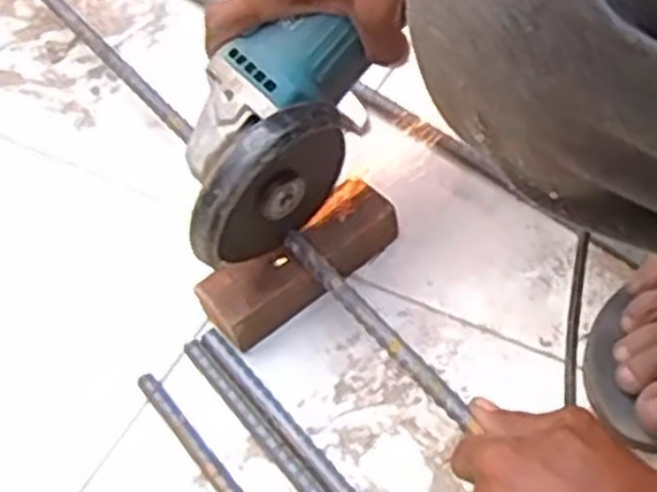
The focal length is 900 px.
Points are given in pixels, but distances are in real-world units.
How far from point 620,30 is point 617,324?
1.147 ft

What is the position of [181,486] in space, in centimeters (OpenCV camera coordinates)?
(-7.9, 13.3, 51.5)

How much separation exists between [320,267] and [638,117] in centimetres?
34.1

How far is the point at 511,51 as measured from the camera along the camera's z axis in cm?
21.5

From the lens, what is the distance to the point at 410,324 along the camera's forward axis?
55.8 cm

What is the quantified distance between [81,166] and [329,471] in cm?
31.3

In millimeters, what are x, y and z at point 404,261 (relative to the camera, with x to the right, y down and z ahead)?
(51, 10, 585)

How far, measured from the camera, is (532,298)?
559 millimetres

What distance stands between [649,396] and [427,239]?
18.2 centimetres

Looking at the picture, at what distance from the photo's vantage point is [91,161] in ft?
2.23

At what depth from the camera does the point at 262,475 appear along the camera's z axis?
0.51 m

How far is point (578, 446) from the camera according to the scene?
1.335ft

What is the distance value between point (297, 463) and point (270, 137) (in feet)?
0.58

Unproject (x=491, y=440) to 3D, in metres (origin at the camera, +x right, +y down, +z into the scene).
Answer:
(0.080, 0.095, 0.434)

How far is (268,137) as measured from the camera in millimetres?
469

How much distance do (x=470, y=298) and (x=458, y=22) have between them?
358 mm

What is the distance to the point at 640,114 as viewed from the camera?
0.21 meters

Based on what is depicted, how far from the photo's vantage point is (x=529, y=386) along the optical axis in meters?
0.52
